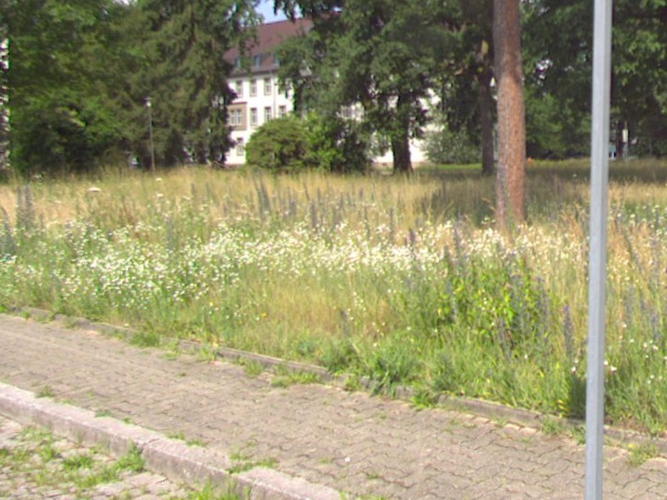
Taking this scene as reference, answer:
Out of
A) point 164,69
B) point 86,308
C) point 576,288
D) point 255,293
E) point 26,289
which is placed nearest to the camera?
point 576,288

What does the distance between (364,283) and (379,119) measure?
44091mm

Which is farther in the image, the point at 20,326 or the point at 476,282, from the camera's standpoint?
the point at 20,326

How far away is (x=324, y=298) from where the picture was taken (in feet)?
26.0

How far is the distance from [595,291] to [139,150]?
63.2m

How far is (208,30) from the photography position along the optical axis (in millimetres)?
61875

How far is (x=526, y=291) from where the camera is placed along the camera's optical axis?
5.74 metres

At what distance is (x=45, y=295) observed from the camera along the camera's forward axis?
9.77 meters

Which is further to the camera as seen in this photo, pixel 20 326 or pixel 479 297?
pixel 20 326

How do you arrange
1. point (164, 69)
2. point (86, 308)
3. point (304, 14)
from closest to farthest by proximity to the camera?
point (86, 308), point (304, 14), point (164, 69)

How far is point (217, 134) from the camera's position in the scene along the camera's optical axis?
70.8 meters

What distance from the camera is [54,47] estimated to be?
4453cm

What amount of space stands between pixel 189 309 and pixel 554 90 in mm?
25332

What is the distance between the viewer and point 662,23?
2928 centimetres

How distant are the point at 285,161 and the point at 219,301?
3980 centimetres

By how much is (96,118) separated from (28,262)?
52.3 m

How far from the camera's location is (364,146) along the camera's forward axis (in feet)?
184

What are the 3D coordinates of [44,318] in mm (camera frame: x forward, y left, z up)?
(9734, 2651, -602)

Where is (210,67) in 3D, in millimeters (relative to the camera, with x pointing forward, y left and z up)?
(69530, 8538, 12751)

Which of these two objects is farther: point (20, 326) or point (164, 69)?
point (164, 69)

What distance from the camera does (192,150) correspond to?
242ft

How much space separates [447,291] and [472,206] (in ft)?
52.2

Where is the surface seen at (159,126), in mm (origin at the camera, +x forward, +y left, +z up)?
(67747, 11633, 8409)
